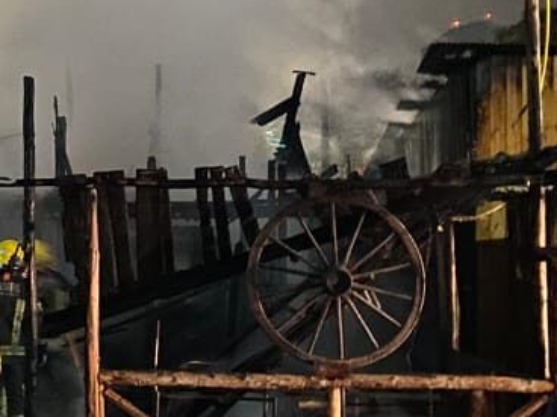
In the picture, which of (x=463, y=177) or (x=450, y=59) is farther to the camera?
(x=450, y=59)

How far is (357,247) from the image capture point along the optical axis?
10.4 m

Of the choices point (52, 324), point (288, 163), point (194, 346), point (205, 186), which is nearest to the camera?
point (205, 186)

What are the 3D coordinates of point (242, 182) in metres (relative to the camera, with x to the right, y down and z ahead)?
(-0.29, -0.21, 9.03)

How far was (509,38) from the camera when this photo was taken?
99.1ft

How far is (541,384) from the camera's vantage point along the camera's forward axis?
967cm

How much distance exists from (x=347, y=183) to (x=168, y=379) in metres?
2.08

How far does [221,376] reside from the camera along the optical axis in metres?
9.39

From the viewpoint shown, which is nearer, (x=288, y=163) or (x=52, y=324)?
(x=52, y=324)

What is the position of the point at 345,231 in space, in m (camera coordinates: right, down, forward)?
(0.59, 0.21, 11.08)

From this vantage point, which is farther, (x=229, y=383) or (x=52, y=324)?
(x=52, y=324)

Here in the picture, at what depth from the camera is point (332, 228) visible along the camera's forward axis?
9966 mm

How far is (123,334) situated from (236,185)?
9797 mm

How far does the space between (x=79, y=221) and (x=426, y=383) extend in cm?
315

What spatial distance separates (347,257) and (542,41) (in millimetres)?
7548

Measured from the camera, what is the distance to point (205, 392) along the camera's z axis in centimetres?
990

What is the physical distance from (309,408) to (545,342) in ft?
10.6

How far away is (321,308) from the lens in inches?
400

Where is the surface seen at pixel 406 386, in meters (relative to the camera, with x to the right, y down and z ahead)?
(0.93, 1.35, 9.34)

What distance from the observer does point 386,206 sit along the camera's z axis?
422 inches

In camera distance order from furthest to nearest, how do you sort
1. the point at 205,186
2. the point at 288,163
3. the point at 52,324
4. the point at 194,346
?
the point at 194,346, the point at 288,163, the point at 52,324, the point at 205,186

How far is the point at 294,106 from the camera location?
1326 centimetres

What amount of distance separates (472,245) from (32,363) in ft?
25.6
